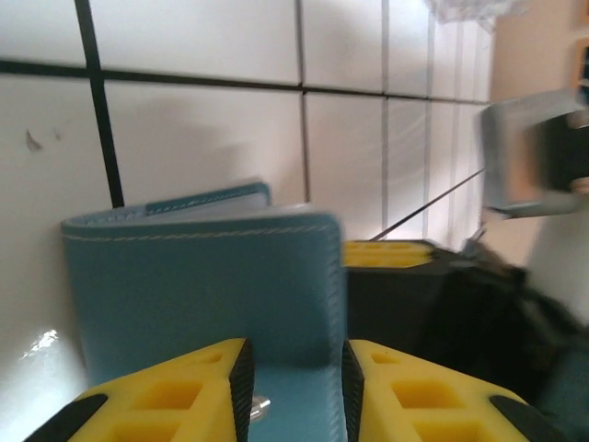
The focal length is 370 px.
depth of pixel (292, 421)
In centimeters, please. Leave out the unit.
9.7
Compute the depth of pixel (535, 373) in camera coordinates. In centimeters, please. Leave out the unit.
10.0
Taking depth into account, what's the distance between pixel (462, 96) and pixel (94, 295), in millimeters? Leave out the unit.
450
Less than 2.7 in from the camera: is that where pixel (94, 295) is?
No.
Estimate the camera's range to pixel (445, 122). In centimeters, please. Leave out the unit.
38.3
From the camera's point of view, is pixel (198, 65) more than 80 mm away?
Yes.
